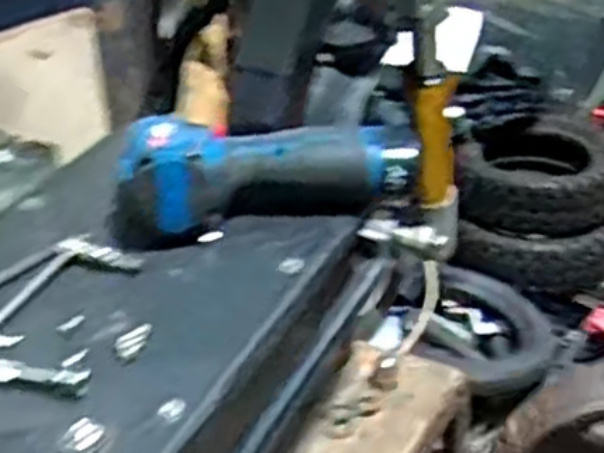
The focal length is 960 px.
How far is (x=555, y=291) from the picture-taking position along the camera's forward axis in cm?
138.7

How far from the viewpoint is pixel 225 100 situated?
0.870 meters

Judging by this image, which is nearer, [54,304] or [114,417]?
[114,417]

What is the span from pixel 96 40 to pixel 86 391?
87.1cm

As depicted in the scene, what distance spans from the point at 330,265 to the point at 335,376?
0.572ft

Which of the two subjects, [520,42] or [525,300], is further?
[520,42]

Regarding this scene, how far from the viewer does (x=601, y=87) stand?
154.2 centimetres

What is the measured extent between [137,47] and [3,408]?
99.7 cm

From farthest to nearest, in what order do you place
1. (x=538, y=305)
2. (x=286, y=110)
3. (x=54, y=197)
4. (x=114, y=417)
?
1. (x=538, y=305)
2. (x=286, y=110)
3. (x=54, y=197)
4. (x=114, y=417)

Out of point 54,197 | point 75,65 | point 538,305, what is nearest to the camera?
point 54,197

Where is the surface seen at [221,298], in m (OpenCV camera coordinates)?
(-0.046, 0.041, 0.546)

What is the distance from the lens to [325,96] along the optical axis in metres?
0.770

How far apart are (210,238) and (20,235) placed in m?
0.120

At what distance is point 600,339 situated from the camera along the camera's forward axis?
119.9 cm

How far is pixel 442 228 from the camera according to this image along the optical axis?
88.4cm

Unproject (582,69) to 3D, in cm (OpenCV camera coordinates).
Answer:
(45.2, -25.3, 155.2)

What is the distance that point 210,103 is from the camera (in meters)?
0.873

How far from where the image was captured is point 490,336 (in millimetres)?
1292

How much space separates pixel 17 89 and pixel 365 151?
0.700m

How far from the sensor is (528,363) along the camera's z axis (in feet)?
3.949

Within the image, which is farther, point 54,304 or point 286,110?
point 286,110

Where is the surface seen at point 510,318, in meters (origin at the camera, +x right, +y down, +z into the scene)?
(0.289, 0.128, 1.322)

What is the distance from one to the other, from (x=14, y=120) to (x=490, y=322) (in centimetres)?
67.3
